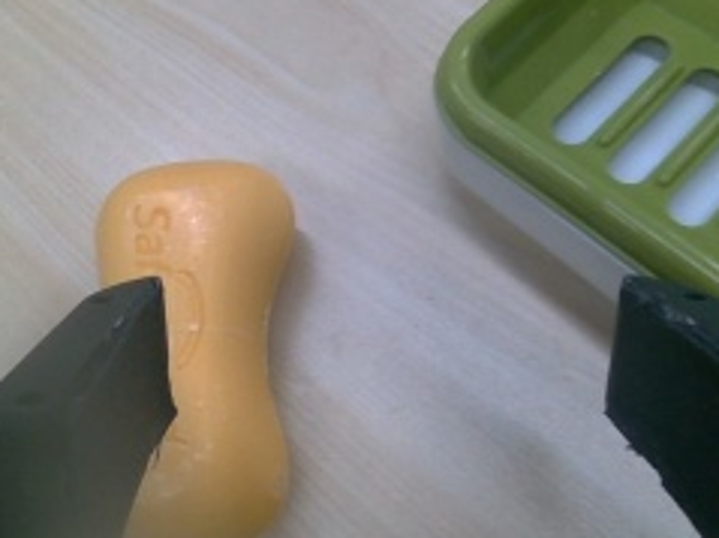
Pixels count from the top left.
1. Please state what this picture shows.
The picture shows an orange bar that resembles soap and a green slotted dish with a white base on a pale wooden surface, viewed between two dark gripper fingers.
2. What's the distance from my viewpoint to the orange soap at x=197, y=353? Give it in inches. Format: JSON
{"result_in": 5.3}
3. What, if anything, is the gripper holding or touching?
The gripper does not appear to be holding anything, as its fingers are wide apart with nothing clasped between them.
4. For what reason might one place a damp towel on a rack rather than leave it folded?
Spreading a damp towel on a rack allows air to circulate so that it dries faster and is less likely to develop an odour.
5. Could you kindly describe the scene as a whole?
An orange, soap-like bar with a narrowed middle and embossed lettering lies on a light wood-grained surface. At the upper right is part of a green dish with slots in its bottom and a white base beneath it. Two dark gripper fingers enter the view from the left and right edges.
